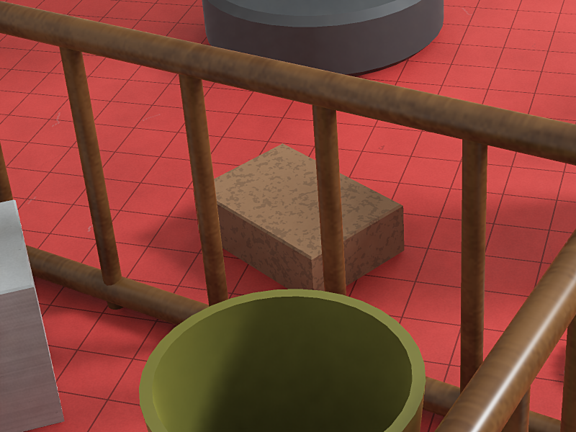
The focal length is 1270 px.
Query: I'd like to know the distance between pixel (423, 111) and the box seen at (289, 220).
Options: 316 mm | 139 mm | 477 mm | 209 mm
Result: 139 mm
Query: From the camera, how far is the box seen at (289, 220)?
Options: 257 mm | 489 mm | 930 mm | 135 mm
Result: 489 mm
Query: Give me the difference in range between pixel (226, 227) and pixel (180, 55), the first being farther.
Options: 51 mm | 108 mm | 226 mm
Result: 108 mm
